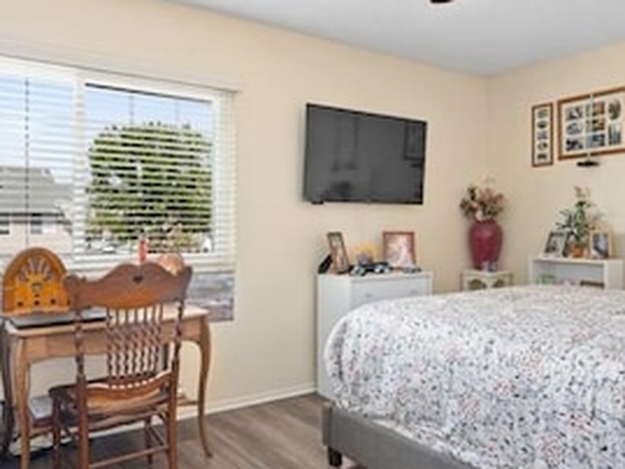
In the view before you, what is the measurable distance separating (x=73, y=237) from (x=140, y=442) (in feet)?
3.85

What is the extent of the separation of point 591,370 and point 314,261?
2591mm

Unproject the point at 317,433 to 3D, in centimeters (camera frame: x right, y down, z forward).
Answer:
(4, 113, 328)

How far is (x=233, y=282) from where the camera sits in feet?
12.4

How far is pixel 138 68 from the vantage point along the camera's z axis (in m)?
3.35

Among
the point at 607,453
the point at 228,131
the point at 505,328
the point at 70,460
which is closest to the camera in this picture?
the point at 607,453

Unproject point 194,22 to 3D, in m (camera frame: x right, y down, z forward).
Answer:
(-0.72, -1.34, 3.55)

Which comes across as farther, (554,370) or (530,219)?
(530,219)

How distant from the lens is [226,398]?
3.75m

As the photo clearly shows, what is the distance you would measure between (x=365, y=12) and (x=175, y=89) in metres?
1.29

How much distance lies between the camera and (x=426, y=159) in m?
4.64

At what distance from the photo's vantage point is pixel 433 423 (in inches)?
86.4

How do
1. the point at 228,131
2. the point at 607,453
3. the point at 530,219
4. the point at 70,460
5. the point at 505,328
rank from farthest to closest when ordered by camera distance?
the point at 530,219 > the point at 228,131 > the point at 70,460 > the point at 505,328 > the point at 607,453

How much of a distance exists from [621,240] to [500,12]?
187 cm

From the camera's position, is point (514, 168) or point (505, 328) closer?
point (505, 328)

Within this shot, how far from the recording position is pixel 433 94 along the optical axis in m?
4.69

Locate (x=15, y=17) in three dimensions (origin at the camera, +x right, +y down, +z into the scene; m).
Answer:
(-1.53, -1.14, 3.03)

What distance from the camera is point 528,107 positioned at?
4.63 metres

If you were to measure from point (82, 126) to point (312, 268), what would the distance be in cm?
178

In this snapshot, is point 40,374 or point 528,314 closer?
point 528,314

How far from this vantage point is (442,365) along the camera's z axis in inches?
85.2

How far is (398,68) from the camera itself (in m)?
4.48

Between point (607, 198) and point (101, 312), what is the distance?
138 inches
